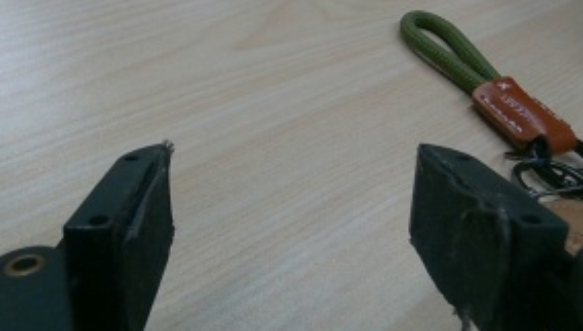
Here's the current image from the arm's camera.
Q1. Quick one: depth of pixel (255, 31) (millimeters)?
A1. 219

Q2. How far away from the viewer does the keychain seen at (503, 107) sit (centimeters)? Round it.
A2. 19

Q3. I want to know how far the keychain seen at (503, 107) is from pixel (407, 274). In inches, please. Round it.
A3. 4

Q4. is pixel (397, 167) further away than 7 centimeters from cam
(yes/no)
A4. Yes

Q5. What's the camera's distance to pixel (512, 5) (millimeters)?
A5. 275

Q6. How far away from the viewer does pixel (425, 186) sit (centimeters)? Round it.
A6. 10

